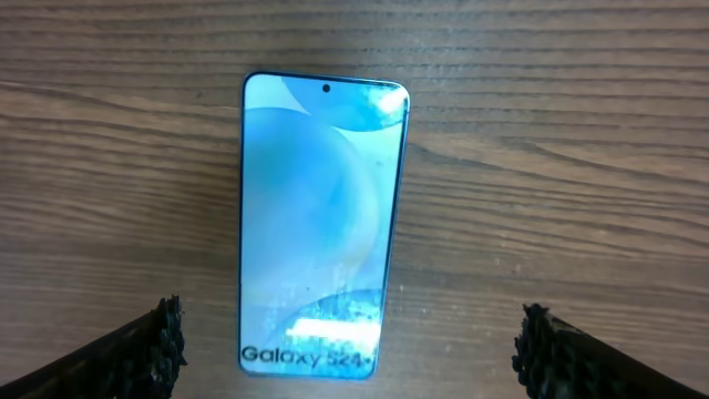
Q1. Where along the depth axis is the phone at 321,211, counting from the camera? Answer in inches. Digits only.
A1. 6.8

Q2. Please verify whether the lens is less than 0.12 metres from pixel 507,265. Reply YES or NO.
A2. NO

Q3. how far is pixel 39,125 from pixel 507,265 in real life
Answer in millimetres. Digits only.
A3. 242

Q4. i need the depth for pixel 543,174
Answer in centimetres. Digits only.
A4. 18.3

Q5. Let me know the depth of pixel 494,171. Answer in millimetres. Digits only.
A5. 182

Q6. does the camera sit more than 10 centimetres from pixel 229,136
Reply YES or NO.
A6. YES

